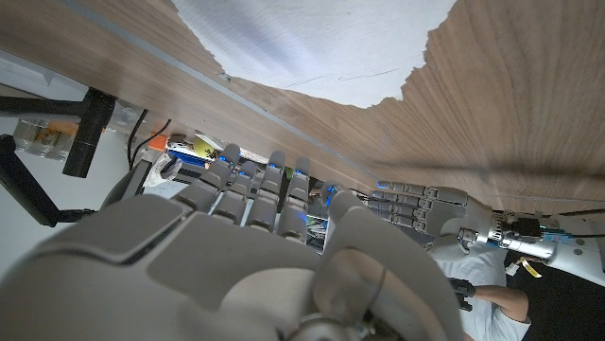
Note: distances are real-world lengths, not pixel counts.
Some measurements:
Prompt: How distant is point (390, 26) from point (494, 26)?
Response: The actual distance between point (494, 26) and point (390, 26) is close to 6.3 cm.

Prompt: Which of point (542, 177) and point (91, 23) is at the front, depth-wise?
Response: Out of point (542, 177) and point (91, 23), closest to the camera is point (91, 23).

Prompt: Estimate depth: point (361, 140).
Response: The estimated depth of point (361, 140) from the camera is 36.1 cm.

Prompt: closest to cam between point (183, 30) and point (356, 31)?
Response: Of the two, point (183, 30) and point (356, 31), the one nearest the camera is point (356, 31).

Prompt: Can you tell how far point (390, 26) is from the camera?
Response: Judging by eye, point (390, 26) is 15.0 cm from the camera.

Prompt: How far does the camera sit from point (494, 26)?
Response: Relative to the camera, point (494, 26) sits at a depth of 13.5 cm.

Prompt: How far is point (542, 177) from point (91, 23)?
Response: The distance separating point (542, 177) and point (91, 23) is roughly 65.1 cm.

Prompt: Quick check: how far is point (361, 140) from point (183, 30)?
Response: The segment joining point (361, 140) and point (183, 30) has a length of 28.1 cm.

